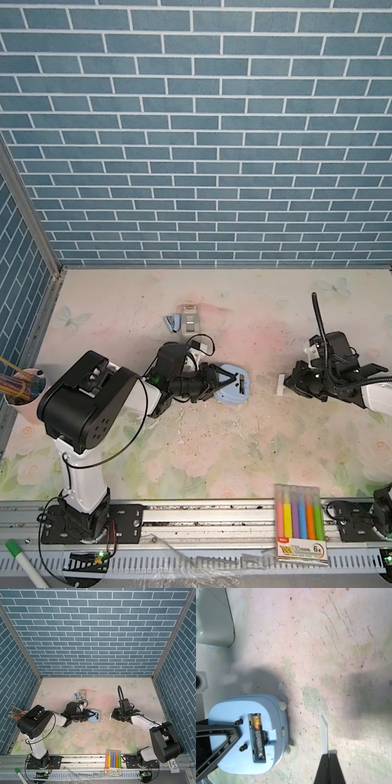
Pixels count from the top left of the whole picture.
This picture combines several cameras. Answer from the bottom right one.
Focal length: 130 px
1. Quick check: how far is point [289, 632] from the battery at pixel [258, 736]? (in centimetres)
Just about 12.6 centimetres.
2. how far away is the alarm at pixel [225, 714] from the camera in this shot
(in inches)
The alarm at pixel [225, 714] sits about 7.4 inches away.
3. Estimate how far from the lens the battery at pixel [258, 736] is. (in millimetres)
The battery at pixel [258, 736] sits about 175 millimetres away.
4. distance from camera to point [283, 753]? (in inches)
Maybe 7.2 inches.
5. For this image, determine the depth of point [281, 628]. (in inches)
I'd estimate 7.3 inches.
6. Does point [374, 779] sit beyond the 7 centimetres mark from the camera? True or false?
True.
